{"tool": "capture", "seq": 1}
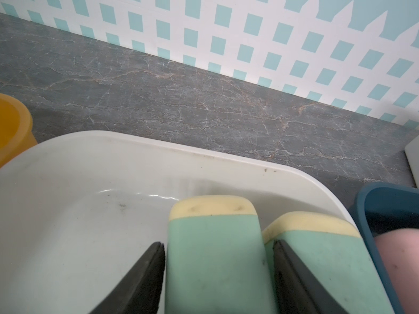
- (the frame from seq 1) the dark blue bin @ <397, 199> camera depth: 17.2 cm
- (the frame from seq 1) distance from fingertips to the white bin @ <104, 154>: 12.2 cm
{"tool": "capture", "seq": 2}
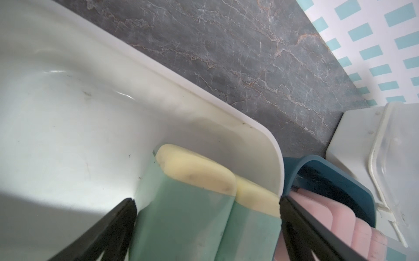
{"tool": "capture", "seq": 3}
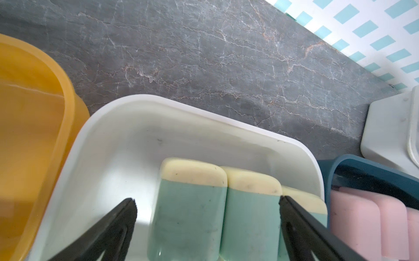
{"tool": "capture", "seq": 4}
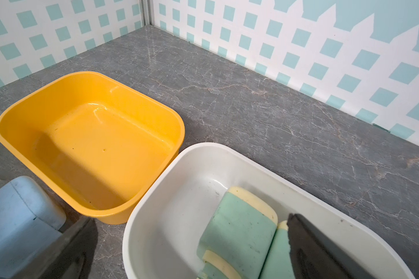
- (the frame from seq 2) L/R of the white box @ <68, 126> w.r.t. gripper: left
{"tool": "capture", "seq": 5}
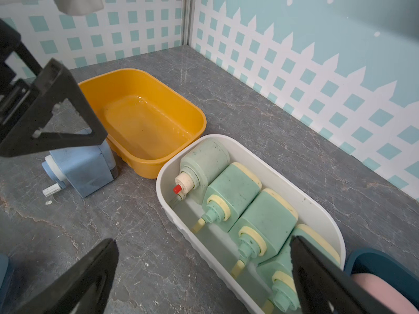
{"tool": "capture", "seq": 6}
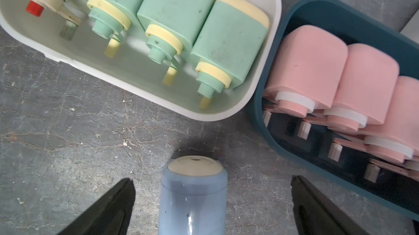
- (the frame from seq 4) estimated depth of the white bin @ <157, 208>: 23.1 cm
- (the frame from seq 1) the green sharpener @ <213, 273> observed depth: 8.2 cm
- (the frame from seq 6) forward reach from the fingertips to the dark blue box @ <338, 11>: 14.0 cm
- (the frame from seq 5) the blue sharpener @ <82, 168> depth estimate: 23.2 cm
